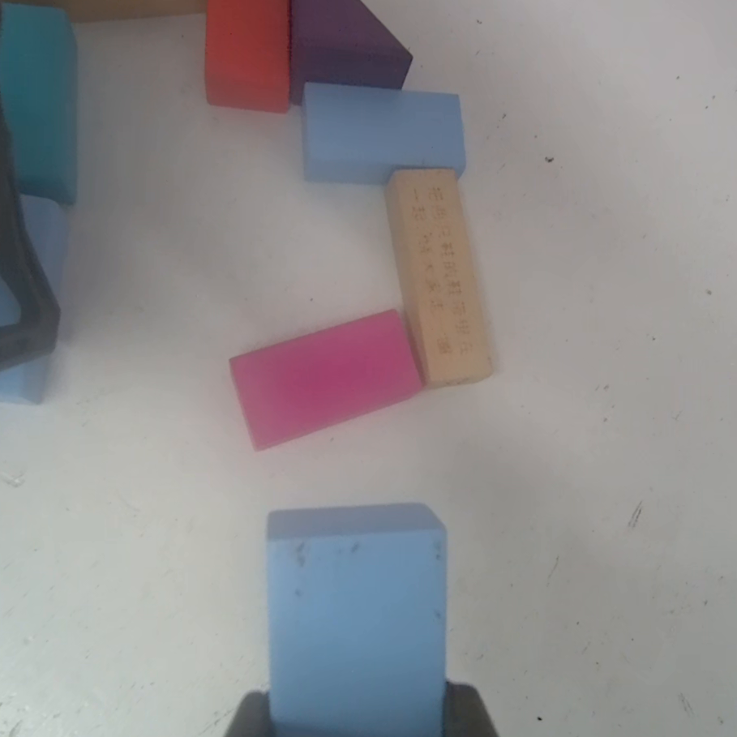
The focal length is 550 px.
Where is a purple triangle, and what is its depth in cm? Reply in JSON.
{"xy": [348, 49], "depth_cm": 18.1}
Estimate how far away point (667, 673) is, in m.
0.193
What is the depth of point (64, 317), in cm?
17.8
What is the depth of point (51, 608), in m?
0.163
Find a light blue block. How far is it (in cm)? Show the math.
Pixel: (370, 130)
Endpoints: (303, 131), (462, 140)
Size in pixels = √((462 - 303)² + (140 - 131)²) = 159 px
Physical size ≈ 6.0 cm
Distance = focal length · physical size / size in pixels = 550 · 6.0 / 159 = 20.8 cm
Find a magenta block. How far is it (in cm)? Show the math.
Pixel: (337, 373)
Endpoints: (242, 405), (412, 353)
Size in pixels = √((412 - 242)² + (405 - 353)²) = 178 px
Physical size ≈ 5.8 cm
Distance = focal length · physical size / size in pixels = 550 · 5.8 / 178 = 17.9 cm
